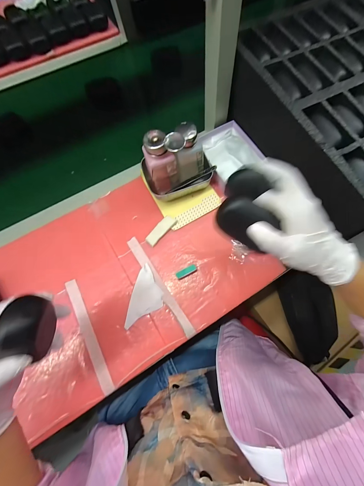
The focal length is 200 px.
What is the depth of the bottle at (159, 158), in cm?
38.8
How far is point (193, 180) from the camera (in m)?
0.416
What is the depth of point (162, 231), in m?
0.417
